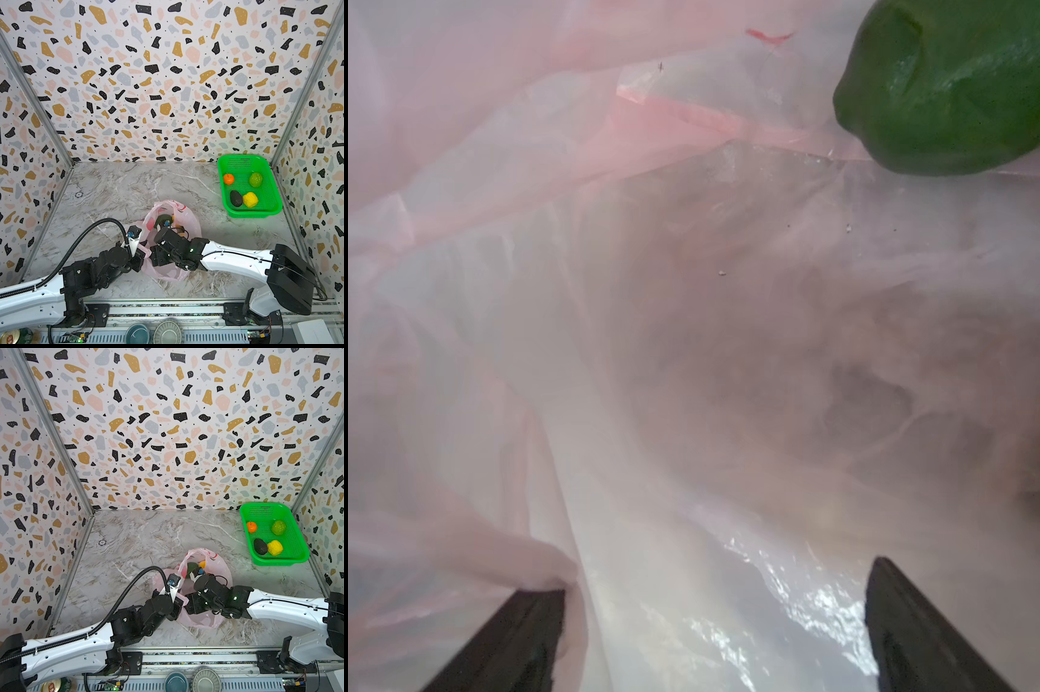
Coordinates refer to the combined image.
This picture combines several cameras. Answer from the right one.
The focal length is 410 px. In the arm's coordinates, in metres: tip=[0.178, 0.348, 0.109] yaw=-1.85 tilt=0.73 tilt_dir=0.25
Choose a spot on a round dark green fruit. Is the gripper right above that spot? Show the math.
Round dark green fruit: pixel (982, 76)
Going straight down, the gripper lands at: (800, 499)
Offset right in the image: about 0.071 m
Offset up in the image: about 0.126 m
Image right, in the arm's axes = (cos(yaw), sin(yaw)) = (cos(-1.85), sin(-1.85)) = (-0.276, -0.961)
Image up, in the arm's axes = (-sin(yaw), cos(yaw)) = (0.961, -0.276)
Move = offset right * image right + offset up * image up = 0.071 * (-0.276, -0.961) + 0.126 * (0.961, -0.276) = (0.101, -0.103) m
New position = tip + move = (0.178, 0.348) + (0.101, -0.103) = (0.279, 0.245) m
Length of the move = sqrt(0.101^2 + (-0.103)^2) = 0.144 m
Lined up (within 0.02 m)? 0.144 >= 0.02, so no
